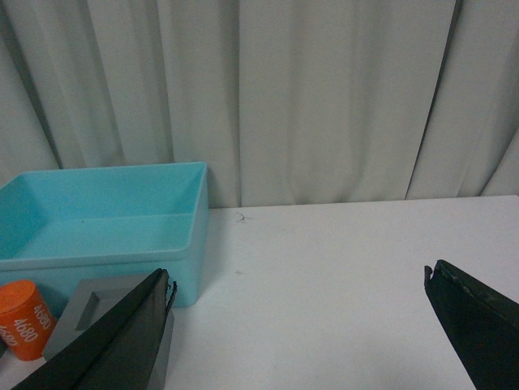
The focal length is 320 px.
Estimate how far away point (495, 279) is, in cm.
44.7
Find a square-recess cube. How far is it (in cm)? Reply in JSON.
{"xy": [90, 305], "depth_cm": 32.7}
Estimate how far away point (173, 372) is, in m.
0.342
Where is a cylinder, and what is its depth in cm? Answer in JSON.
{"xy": [24, 319], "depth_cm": 33.2}
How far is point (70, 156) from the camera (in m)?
0.560
